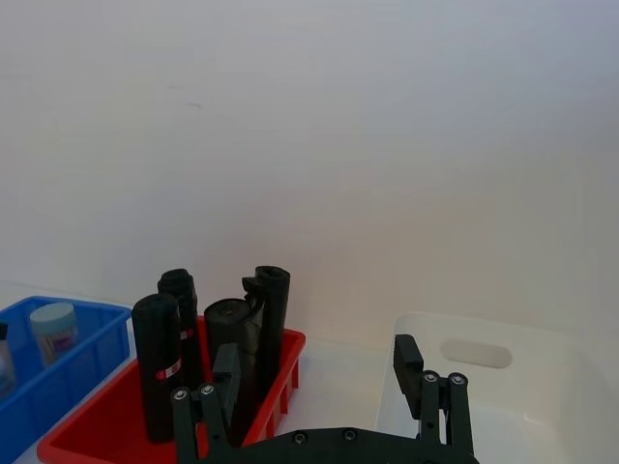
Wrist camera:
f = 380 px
Operator: For this photo, is the spot at (31, 145) or the spot at (100, 419) closer to the camera?
Robot: The spot at (100, 419)
Operator: Depth reading at the spot at (373, 107) in centimetres?
Robot: 47.3 centimetres
Operator: Say how far the spot at (146, 79) is from the spot at (263, 69). (in centimetres)
Robot: 18.5 centimetres
Operator: Tell me the distance between the camera and the spot at (182, 319). (in centimetres)
Robot: 43.4 centimetres
Operator: What's the distance from my viewpoint to the spot at (146, 79) in centimetres?
Robot: 55.1 centimetres
